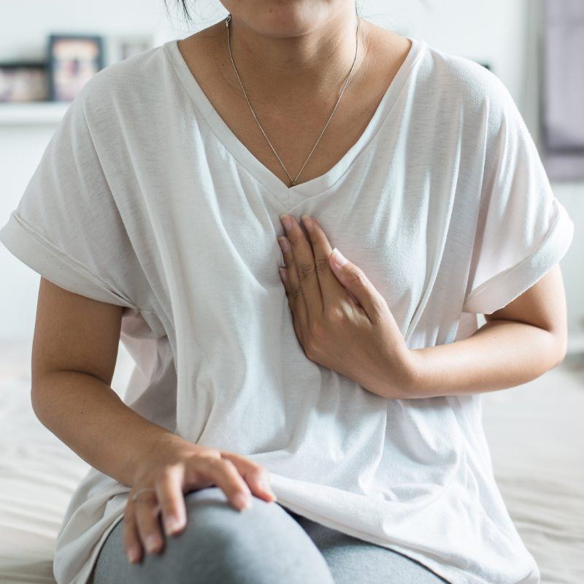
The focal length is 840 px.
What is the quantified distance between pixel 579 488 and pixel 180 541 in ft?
3.03

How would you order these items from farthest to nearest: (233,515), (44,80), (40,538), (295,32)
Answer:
(44,80) > (40,538) > (295,32) > (233,515)

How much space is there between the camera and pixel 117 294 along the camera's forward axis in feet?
3.08

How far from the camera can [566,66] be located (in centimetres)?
275

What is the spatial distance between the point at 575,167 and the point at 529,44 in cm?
44

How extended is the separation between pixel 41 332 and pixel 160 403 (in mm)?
164

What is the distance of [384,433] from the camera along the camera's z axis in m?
0.91

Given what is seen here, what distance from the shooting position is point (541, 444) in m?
1.62

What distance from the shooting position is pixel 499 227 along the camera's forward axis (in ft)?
3.19

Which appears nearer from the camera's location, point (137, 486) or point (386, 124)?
point (137, 486)

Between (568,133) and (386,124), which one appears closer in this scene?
(386,124)

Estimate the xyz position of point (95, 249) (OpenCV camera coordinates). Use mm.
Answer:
(-218, -47, 929)

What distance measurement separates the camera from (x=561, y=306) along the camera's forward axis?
3.33ft

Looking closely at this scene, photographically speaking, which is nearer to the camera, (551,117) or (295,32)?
(295,32)

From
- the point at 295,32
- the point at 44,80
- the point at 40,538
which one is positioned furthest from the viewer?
the point at 44,80

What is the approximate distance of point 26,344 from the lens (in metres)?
2.53

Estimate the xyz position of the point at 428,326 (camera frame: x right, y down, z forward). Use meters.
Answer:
(0.16, 0.04, 0.98)

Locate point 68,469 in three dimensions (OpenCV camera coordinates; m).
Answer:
(-0.40, 0.32, 1.52)

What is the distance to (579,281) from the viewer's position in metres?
2.94

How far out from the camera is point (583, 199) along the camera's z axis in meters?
2.89

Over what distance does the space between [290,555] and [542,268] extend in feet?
1.54

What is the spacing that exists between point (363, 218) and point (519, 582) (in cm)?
42

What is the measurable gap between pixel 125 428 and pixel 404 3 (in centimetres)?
229
